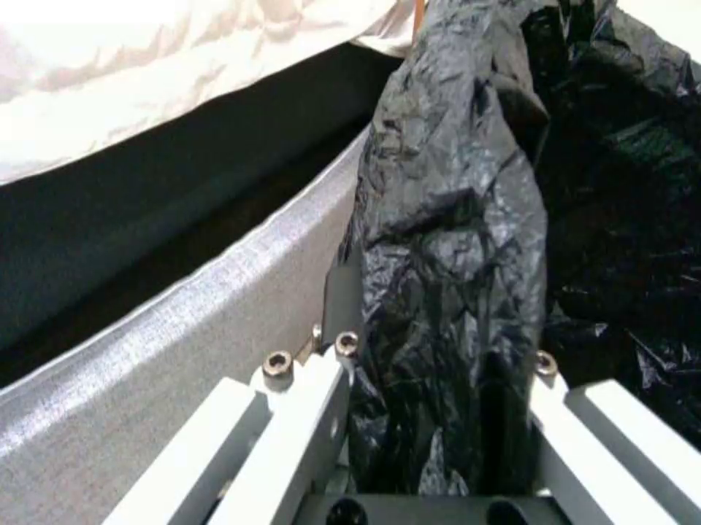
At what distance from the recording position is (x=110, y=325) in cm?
33.0

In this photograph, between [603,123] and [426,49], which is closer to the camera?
[426,49]

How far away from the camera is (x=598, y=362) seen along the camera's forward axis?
21.2 centimetres

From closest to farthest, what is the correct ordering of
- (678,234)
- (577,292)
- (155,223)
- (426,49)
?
(426,49) → (678,234) → (577,292) → (155,223)

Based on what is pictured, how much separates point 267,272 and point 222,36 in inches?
7.58

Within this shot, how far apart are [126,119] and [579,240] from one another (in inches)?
12.08

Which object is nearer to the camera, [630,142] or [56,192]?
[630,142]

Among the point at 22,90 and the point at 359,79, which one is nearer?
the point at 22,90

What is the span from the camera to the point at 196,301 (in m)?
0.364

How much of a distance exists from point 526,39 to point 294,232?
0.343 m

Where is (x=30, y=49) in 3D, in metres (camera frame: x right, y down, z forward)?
(-0.182, -0.091, 0.201)

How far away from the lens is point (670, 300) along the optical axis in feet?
0.616

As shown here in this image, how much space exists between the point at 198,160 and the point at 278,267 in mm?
127

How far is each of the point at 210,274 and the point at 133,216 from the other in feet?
0.278

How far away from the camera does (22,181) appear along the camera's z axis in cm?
25.7

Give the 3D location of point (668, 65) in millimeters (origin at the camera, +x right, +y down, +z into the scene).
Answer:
(127, -58, 140)

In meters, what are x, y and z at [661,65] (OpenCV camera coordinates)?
(0.125, -0.059, 0.140)

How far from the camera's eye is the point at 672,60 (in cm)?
13.9

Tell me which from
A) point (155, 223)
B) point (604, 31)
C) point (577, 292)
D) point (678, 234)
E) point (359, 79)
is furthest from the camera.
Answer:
point (359, 79)

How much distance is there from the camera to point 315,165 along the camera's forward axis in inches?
19.97

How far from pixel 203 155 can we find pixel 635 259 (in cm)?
35.9

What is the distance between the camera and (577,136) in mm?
165

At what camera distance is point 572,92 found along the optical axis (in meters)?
0.155
